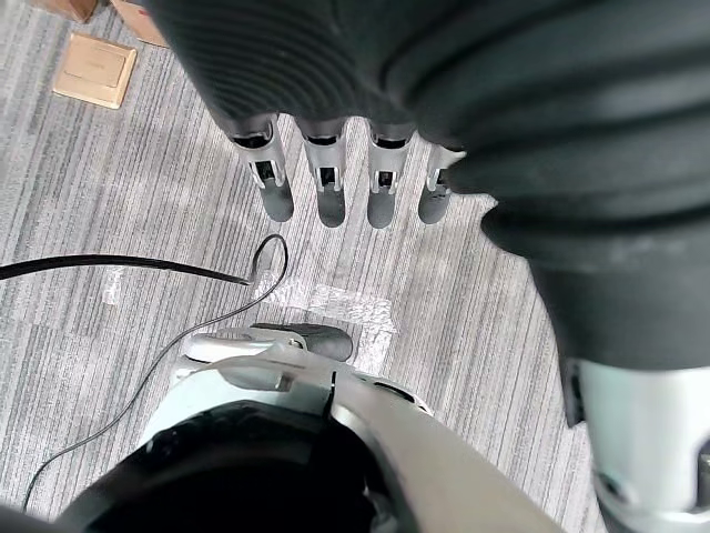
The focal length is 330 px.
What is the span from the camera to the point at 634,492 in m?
0.066

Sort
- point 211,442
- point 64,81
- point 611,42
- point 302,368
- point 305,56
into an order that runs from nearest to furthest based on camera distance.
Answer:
point 611,42, point 305,56, point 211,442, point 302,368, point 64,81

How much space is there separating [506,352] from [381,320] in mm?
256

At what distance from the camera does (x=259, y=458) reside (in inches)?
3.98

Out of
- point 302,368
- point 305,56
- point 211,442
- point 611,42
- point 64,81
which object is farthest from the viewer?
point 64,81

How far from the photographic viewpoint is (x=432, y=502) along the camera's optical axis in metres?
0.082

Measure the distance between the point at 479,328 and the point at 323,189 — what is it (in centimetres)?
54.7

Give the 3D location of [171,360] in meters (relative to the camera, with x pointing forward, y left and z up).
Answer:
(0.598, 0.345, -0.143)

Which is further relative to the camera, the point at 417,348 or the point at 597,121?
the point at 417,348

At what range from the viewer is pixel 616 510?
0.229 feet

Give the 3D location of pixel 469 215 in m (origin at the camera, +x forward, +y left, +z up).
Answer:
(0.642, -0.203, 0.123)

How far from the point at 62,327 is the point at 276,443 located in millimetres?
681

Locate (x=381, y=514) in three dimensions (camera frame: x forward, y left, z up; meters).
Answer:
(0.083, -0.004, -0.058)

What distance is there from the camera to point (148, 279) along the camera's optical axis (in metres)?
0.589

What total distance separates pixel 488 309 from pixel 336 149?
571 mm

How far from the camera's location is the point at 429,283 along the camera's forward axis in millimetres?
635

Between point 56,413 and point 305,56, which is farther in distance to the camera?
point 56,413

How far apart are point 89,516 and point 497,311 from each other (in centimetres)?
65.5

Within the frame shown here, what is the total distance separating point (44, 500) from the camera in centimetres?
57.6

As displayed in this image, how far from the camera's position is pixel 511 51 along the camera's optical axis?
4.3 centimetres

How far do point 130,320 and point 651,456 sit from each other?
2.308 feet

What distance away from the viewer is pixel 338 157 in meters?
0.158

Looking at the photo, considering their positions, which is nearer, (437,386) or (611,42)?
(611,42)
